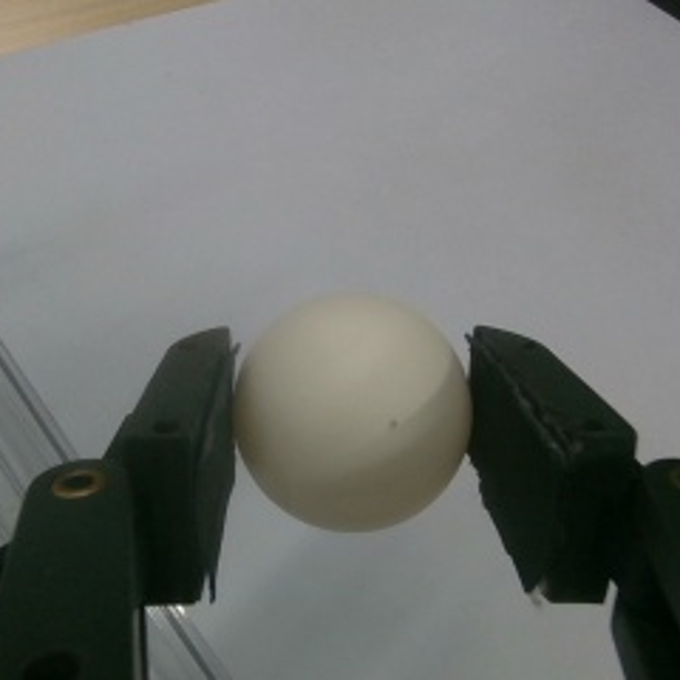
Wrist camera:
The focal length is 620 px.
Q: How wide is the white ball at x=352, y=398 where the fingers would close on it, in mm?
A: It measures about 35 mm.
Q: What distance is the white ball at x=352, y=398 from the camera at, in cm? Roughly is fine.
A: The white ball at x=352, y=398 sits about 9 cm away.
